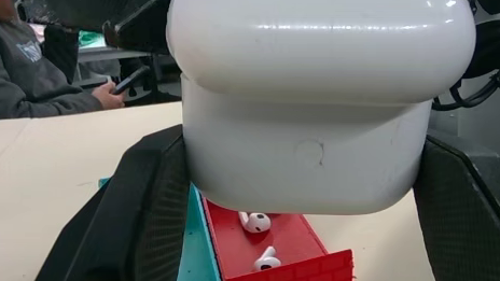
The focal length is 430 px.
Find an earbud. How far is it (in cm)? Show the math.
Location: (257, 223)
Opposite edges: (241, 222), (271, 224)
Size in the image = √((271 - 241)² + (224 - 222)²) = 30 px
Real size ≈ 2.2 cm
Distance from the camera = focal length × real size / size in the image = 430 × 2.2 / 30 = 31.5 cm
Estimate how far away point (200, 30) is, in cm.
7.1
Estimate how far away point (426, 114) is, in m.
0.084
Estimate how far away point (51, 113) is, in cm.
85.5
